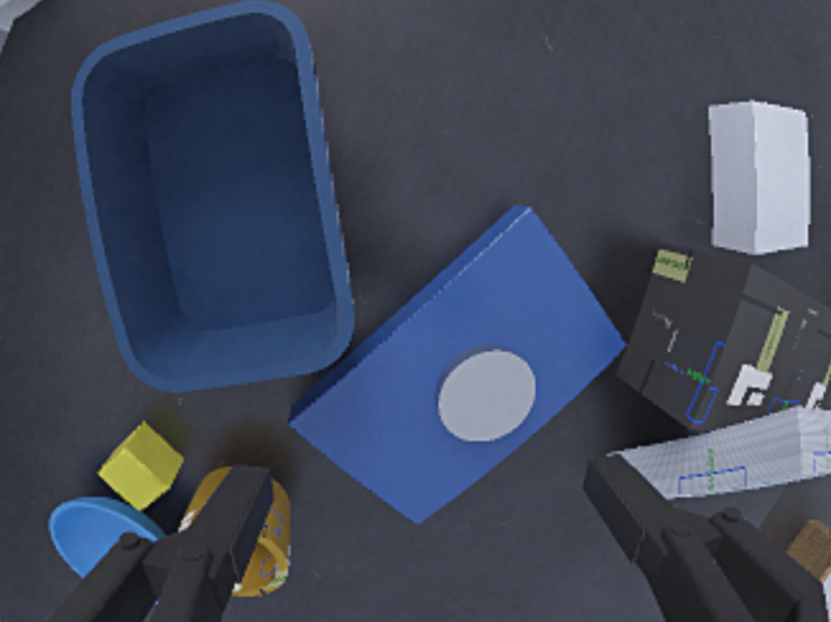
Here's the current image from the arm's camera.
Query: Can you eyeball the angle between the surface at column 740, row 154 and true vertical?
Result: ~0°
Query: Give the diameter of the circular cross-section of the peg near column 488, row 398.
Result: ~0.043 metres
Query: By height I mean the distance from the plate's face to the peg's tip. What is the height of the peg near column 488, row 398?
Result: ~0.008 metres
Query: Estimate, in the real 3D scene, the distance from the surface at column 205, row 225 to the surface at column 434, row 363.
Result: ~0.110 metres
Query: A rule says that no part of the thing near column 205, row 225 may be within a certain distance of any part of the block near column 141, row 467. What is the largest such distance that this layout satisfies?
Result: ~0.058 metres
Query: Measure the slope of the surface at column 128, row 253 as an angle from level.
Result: ~90°
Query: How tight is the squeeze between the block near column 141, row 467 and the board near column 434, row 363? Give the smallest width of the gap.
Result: ~0.066 metres
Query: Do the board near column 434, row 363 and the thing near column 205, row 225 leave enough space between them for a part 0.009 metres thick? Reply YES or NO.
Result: YES
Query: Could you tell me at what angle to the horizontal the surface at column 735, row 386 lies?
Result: ~0°
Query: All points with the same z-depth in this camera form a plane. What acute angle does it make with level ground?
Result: ~19°
